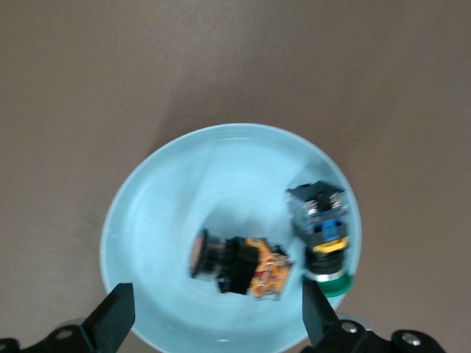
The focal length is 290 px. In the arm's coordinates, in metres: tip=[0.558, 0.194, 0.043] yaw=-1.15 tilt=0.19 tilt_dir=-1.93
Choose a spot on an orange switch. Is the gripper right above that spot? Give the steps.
Orange switch: pixel (239, 265)
Spot straight below the gripper: (217, 267)
Error right in the picture: about 0.015 m
Error up in the picture: about -0.001 m
Picture right, in the arm's axes = (cos(yaw), sin(yaw)) = (cos(-1.15), sin(-1.15)) = (0.408, -0.913)
Picture up, in the arm's axes = (-sin(yaw), cos(yaw)) = (0.913, 0.408)
Move = error right * picture right + error up * picture up = 0.015 * (0.408, -0.913) + (-0.001) * (0.913, 0.408) = (0.005, -0.014) m
New position = tip + move = (0.558, 0.194) + (0.005, -0.014) = (0.563, 0.180) m
Length of the move = sqrt(0.005^2 + (-0.014)^2) = 0.015 m
Lined up (within 0.02 m)? 0.015 < 0.02, so yes
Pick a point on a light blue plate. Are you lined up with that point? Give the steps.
Light blue plate: pixel (148, 213)
Spot straight below the gripper: (217, 267)
Error right in the picture: about -0.046 m
Error up in the picture: about 0.029 m
Picture right, in the arm's axes = (cos(yaw), sin(yaw)) = (cos(-1.15), sin(-1.15)) = (0.408, -0.913)
Picture up, in the arm's axes = (-sin(yaw), cos(yaw)) = (0.913, 0.408)
Move = error right * picture right + error up * picture up = -0.046 * (0.408, -0.913) + 0.029 * (0.913, 0.408) = (0.008, 0.054) m
New position = tip + move = (0.558, 0.194) + (0.008, 0.054) = (0.566, 0.248) m
Length of the move = sqrt(0.008^2 + 0.054^2) = 0.055 m
Lined up (within 0.02 m)? 0.055 >= 0.02, so no
